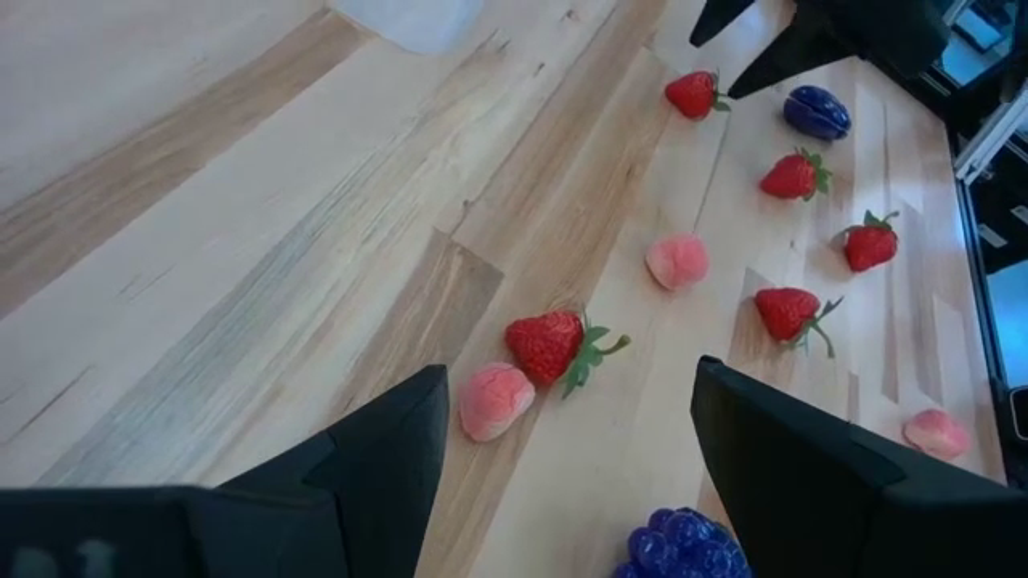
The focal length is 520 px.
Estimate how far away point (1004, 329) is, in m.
0.441
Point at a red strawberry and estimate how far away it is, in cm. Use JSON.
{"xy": [872, 241], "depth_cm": 37.4}
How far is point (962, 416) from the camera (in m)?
0.362
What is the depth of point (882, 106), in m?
0.559
